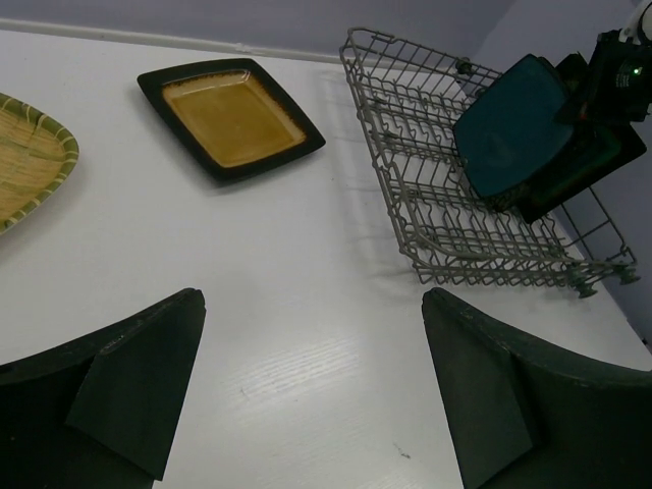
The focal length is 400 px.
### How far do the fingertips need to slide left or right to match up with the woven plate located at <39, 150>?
Left by 29 cm.

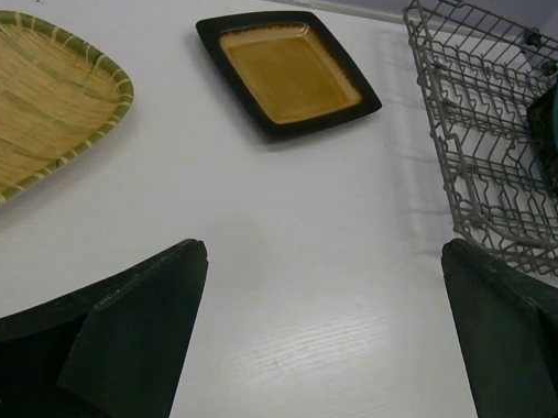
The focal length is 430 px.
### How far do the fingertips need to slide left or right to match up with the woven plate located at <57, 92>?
Left by 27 cm.

